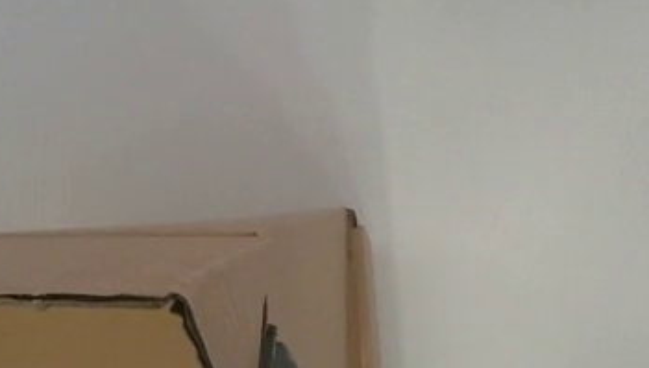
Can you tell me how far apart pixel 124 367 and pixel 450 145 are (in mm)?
179

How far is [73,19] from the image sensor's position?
399 millimetres

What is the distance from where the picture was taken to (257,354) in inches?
4.99

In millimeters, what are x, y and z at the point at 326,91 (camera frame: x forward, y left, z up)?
(376, 0, 42)

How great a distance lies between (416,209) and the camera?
360 mm

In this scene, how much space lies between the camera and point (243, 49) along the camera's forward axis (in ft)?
1.262

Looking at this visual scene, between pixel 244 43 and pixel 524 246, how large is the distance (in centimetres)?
15.9

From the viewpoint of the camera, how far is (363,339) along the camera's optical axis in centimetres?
34.5

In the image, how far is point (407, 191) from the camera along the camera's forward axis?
36.2 centimetres

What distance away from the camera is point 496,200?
1.170 feet

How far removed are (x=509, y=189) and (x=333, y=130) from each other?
0.082 metres

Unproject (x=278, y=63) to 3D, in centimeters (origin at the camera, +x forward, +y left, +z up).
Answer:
(38.1, 2.3, 5.5)

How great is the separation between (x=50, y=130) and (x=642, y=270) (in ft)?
0.916

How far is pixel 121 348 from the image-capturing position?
0.358 meters

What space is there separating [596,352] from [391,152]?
0.402 ft

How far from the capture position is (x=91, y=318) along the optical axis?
0.361 meters

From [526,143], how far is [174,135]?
160 millimetres

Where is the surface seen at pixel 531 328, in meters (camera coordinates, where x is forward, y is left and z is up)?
(0.344, -0.087, -0.062)
